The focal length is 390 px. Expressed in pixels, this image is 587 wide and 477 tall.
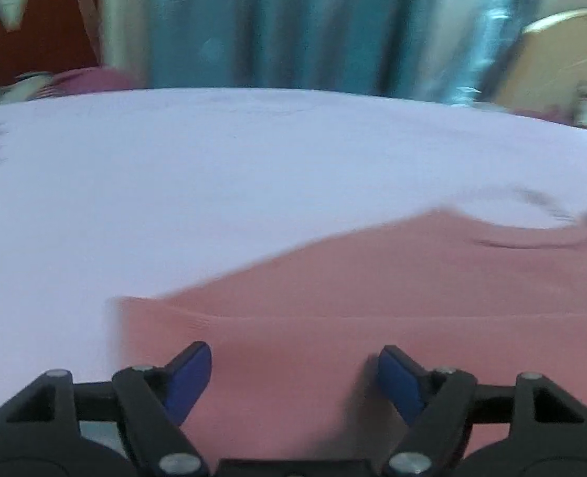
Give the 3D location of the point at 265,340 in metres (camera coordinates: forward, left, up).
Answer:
(0.151, 0.011, -0.040)

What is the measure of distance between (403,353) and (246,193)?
0.434ft

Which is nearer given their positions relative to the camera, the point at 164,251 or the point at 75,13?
the point at 164,251

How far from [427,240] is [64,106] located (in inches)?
12.89

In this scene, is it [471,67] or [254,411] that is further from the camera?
[471,67]

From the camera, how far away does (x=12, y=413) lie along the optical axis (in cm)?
6.7

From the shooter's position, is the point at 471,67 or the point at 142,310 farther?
the point at 471,67

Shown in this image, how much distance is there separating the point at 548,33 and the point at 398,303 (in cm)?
144.4

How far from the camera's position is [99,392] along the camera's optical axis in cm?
8.6

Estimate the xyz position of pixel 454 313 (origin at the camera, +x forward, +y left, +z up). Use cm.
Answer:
(17.0, -7.6, -3.5)

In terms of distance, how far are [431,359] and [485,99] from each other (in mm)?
1265

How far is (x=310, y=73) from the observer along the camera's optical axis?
110.9 centimetres

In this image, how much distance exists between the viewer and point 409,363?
12.0 centimetres

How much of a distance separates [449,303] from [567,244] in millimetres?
131

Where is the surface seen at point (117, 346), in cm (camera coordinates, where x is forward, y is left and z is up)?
(13.9, 7.0, -4.2)

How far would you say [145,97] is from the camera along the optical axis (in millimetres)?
323

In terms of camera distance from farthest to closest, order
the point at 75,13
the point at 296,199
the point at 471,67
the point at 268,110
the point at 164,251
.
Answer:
the point at 471,67
the point at 75,13
the point at 268,110
the point at 296,199
the point at 164,251

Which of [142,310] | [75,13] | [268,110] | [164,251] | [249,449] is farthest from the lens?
[75,13]

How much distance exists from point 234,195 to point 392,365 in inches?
5.33

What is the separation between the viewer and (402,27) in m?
1.00

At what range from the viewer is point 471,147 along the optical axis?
0.31 meters

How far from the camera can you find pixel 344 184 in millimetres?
244

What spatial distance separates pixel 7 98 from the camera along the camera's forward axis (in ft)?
2.76
